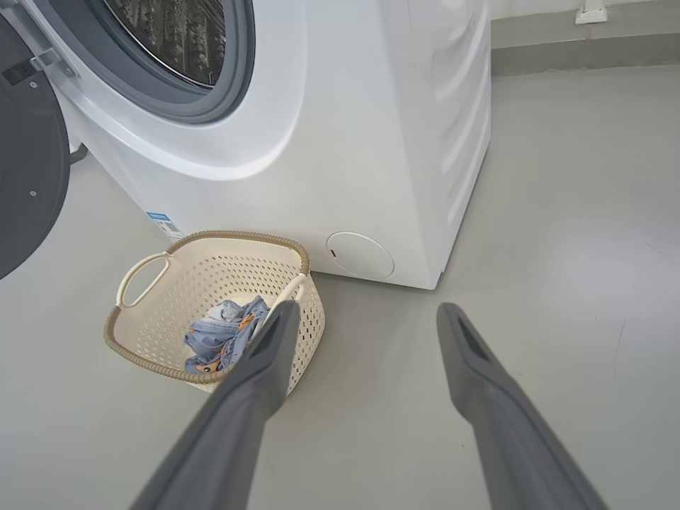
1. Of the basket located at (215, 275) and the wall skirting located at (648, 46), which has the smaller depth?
the basket
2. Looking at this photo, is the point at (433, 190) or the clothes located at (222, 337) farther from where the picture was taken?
the clothes located at (222, 337)
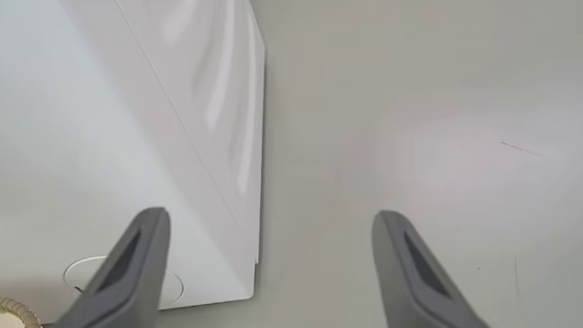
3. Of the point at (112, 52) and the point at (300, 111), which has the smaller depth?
the point at (112, 52)
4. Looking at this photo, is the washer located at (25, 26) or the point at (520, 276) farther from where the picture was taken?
the point at (520, 276)
